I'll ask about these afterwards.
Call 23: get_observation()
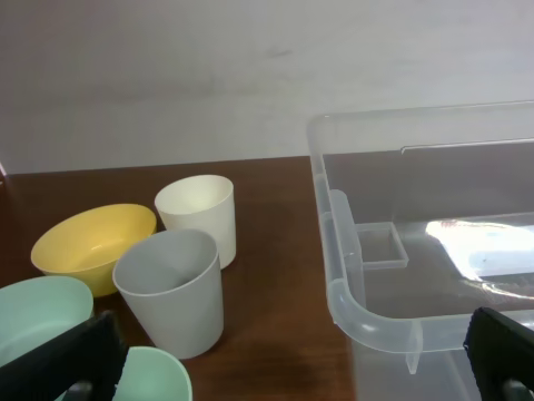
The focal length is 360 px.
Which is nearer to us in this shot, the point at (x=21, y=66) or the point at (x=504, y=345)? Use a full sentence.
Of the point at (x=504, y=345) and the point at (x=21, y=66), the one nearer the lens is the point at (x=504, y=345).
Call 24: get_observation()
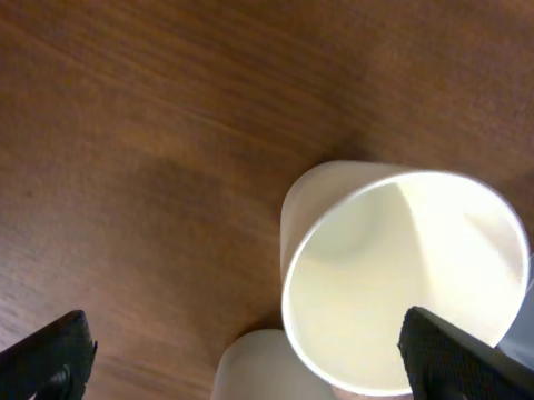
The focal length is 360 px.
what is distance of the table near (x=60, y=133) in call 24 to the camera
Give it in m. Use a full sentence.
In camera coordinates, the table near (x=60, y=133) in call 24 has a depth of 0.171 m.
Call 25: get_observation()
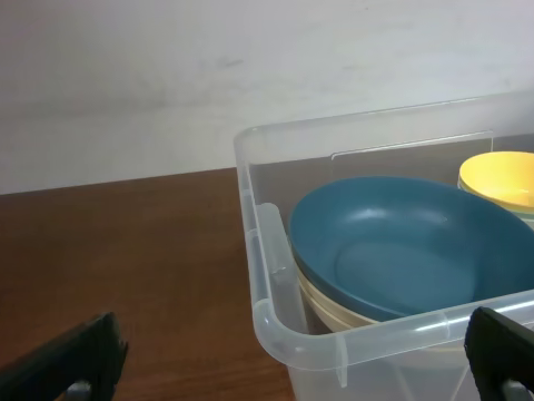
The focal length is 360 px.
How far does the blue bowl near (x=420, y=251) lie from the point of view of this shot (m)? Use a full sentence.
The blue bowl near (x=420, y=251) has a depth from the camera of 0.331 m.
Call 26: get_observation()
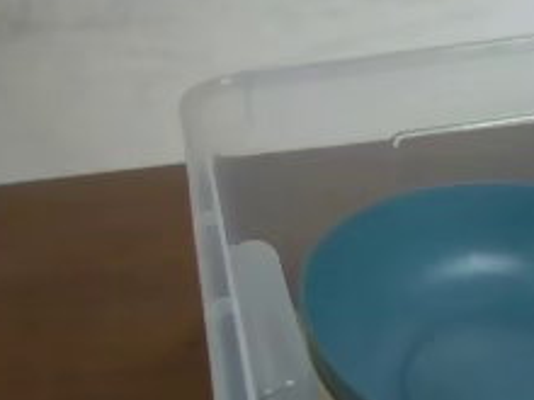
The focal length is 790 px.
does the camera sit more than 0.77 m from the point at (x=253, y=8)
no
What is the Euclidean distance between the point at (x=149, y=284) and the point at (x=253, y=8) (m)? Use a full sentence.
From the point at (x=149, y=284) to the point at (x=253, y=8) it is 0.230 m.
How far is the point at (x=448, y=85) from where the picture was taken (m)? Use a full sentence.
In camera coordinates, the point at (x=448, y=85) has a depth of 0.381 m.
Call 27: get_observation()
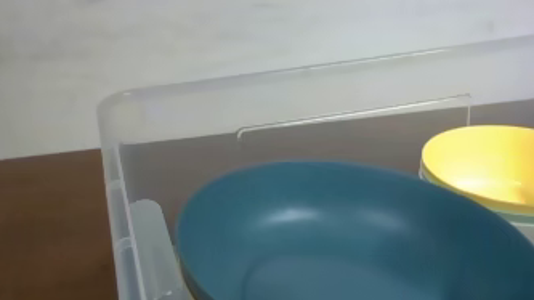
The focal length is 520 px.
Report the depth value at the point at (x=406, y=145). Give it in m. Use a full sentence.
The image puts the point at (x=406, y=145) at a depth of 0.442 m.
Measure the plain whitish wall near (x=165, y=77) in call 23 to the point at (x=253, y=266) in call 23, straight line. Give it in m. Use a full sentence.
A string stretched from the plain whitish wall near (x=165, y=77) in call 23 to the point at (x=253, y=266) in call 23 would measure 0.368 m.
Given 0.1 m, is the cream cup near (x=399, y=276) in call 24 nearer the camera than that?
no
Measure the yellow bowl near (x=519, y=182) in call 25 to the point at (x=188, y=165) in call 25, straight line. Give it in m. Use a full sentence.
The real-world distance between the yellow bowl near (x=519, y=182) in call 25 and the point at (x=188, y=165) in call 25 is approximately 0.490 m.
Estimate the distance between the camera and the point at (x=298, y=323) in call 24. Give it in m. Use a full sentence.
In camera coordinates, the point at (x=298, y=323) in call 24 has a depth of 0.126 m.
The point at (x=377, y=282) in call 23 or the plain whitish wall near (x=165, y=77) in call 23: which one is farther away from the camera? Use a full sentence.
As for the point at (x=377, y=282) in call 23 and the plain whitish wall near (x=165, y=77) in call 23, the farther away is the plain whitish wall near (x=165, y=77) in call 23.
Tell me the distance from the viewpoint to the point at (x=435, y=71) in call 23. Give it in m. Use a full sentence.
Seen from the camera, the point at (x=435, y=71) in call 23 lies at a depth of 0.539 m.
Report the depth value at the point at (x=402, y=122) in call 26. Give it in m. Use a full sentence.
From where the picture was taken, the point at (x=402, y=122) in call 26 is about 0.387 m away.
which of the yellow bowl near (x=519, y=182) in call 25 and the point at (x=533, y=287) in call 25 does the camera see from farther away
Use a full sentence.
Of the pair the yellow bowl near (x=519, y=182) in call 25 and the point at (x=533, y=287) in call 25, the one farther out is the yellow bowl near (x=519, y=182) in call 25.
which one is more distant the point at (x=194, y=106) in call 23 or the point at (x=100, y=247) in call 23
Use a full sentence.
Depth comparison of the point at (x=194, y=106) in call 23 and the point at (x=100, y=247) in call 23: the farther is the point at (x=194, y=106) in call 23.
